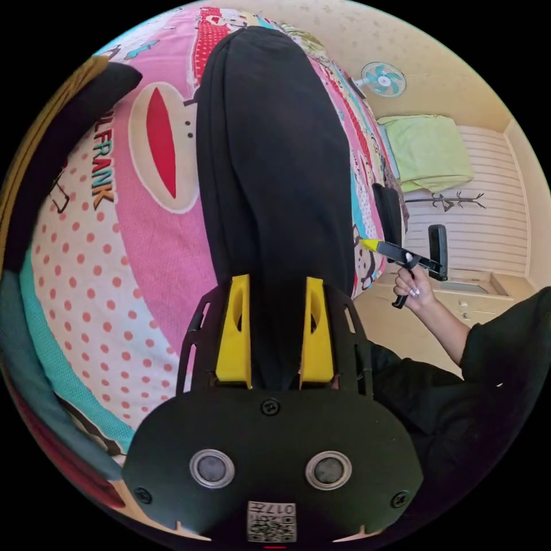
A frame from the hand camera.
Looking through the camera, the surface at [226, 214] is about 6.0 in away.
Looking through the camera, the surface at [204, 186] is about 5.4 in away.
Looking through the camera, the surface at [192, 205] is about 5.4 in away.
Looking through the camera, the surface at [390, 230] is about 22.2 in away.
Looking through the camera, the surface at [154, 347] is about 4.5 in away.
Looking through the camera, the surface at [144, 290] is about 4.4 in away.
